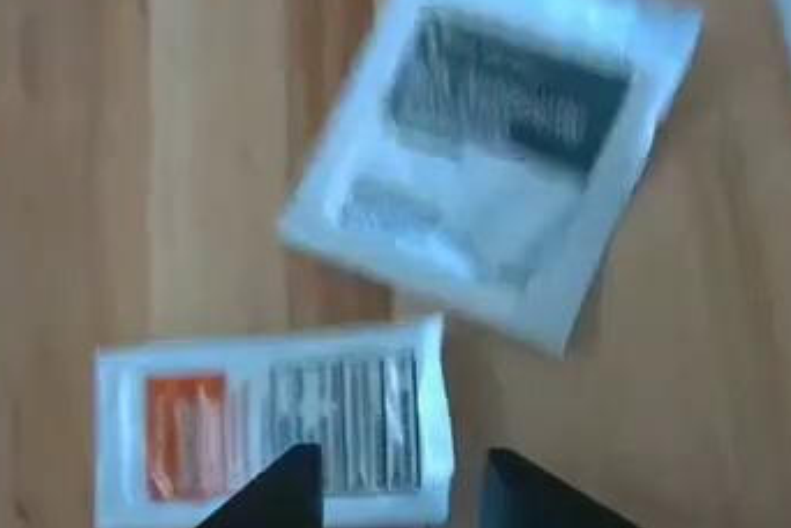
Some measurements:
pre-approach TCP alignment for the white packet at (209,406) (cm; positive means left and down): 3.5, -0.1
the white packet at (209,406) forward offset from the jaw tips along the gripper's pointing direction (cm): 2.6
